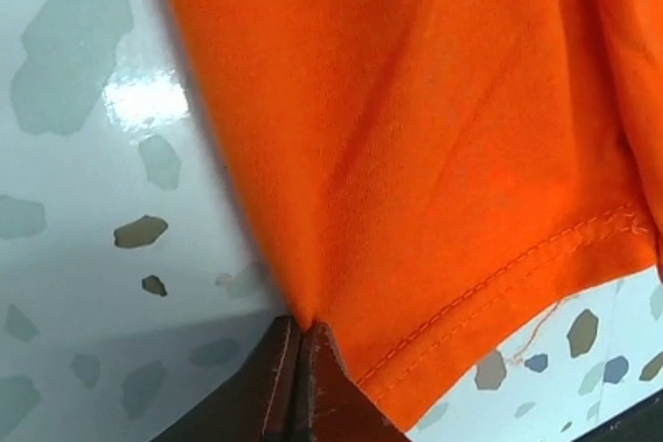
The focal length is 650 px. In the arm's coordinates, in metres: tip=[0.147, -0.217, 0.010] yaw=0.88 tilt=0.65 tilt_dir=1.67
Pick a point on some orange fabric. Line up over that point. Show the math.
Orange fabric: pixel (493, 51)
Spot straight below the gripper: (294, 324)
Gap right in the image ≈ 0.050 m
Gap up in the image ≈ 0.060 m
Image right, in the arm's axes = (cos(yaw), sin(yaw)) = (cos(0.88), sin(0.88)) = (0.637, 0.771)
Image up, in the arm's axes = (-sin(yaw), cos(yaw)) = (-0.771, 0.637)
Move = gap right · image right + gap up · image up = 0.050 · (0.637, 0.771) + 0.060 · (-0.771, 0.637) = (-0.014, 0.077) m
Target = tip + move = (0.147, -0.217) + (-0.014, 0.077) = (0.133, -0.140) m
Length of the move = √((-0.014)² + 0.077²) = 0.078 m
Lined up before moving (within 0.02 m)? 0.078 ≥ 0.02, so no
